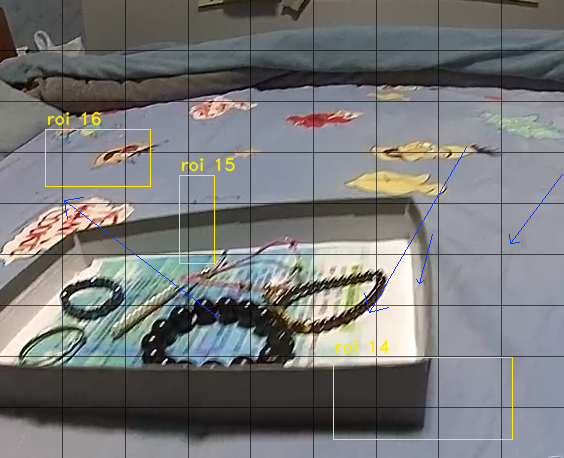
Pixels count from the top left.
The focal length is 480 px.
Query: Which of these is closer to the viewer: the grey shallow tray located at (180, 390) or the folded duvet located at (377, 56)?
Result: The closer one is the grey shallow tray.
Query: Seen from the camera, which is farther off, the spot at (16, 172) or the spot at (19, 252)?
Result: It's the spot at (16, 172).
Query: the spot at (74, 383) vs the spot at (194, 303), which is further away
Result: Farther: the spot at (194, 303)
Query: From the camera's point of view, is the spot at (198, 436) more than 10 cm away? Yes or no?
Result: yes
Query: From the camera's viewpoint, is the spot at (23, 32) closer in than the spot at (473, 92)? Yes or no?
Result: no
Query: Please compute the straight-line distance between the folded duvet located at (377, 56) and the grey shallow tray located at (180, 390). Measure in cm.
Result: Approximately 111.2 cm.
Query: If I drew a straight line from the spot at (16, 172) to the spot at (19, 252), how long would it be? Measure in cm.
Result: approx 42.0 cm
